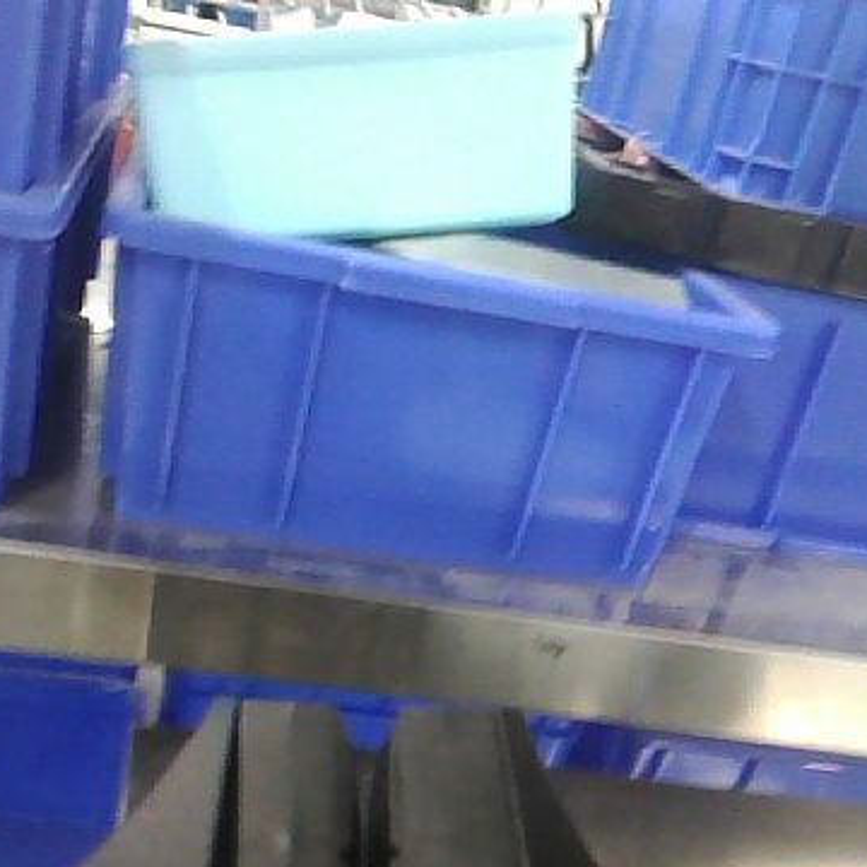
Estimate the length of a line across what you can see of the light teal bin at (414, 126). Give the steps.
Physical span ≈ 21.9 cm
Edge pixels: (140, 144), (573, 117)
Span in the image = √((573 - 140)² + (144 - 117)²) = 434 px
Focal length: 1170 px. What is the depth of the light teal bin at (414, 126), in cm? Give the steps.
Distance = focal length · physical span / span in the image = 1170 · 21.9 / 434 = 59.0 cm
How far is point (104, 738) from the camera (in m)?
1.043
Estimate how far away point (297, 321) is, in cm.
56.8
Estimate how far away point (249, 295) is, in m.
0.560
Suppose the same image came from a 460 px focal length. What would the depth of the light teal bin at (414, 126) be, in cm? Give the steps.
Distance = focal length · physical span / span in the image = 460 · 21.9 / 434 = 23.2 cm
